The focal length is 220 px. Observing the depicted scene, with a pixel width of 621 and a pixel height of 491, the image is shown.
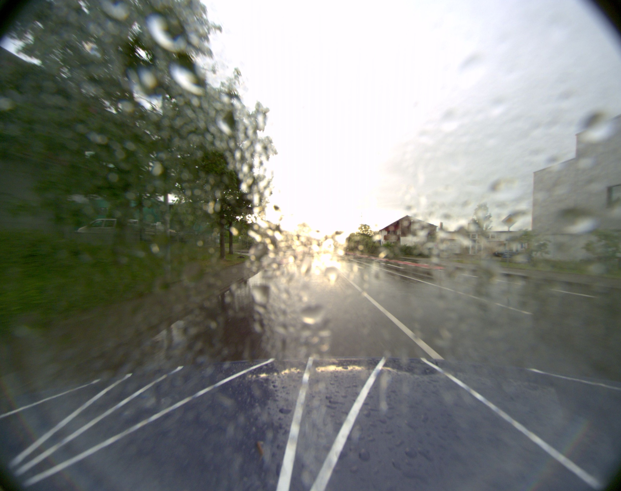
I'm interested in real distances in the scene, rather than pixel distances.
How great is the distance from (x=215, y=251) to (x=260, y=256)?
4.60 meters

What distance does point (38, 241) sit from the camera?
20.3 feet

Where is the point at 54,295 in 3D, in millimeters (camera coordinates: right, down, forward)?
(-5244, 958, 4435)

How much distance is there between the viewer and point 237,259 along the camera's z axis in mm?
18303

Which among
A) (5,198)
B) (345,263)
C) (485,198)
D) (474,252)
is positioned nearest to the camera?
(5,198)

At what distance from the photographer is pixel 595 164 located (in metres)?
15.5

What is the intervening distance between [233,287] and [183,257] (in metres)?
7.74

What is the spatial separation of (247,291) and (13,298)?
5.06m

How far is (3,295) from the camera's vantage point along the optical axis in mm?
4023

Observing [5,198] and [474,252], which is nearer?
[5,198]

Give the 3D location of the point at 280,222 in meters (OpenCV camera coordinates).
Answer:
(-9.30, -7.67, 65.28)

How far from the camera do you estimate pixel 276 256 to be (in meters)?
27.2

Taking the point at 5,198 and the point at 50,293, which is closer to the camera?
the point at 50,293

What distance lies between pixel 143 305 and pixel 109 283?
1.08 meters

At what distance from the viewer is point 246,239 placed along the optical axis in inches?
1726

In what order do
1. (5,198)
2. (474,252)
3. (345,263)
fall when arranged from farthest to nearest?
(474,252), (345,263), (5,198)

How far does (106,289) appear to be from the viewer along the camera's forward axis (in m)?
5.50

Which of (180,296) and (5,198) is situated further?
(5,198)

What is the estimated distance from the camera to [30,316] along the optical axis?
3853 mm

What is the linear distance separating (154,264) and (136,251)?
1712 millimetres

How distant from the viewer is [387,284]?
28.4 ft

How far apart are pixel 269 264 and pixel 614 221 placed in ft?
76.7

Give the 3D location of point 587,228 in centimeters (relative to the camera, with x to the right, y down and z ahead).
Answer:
(2009, -145, 1588)
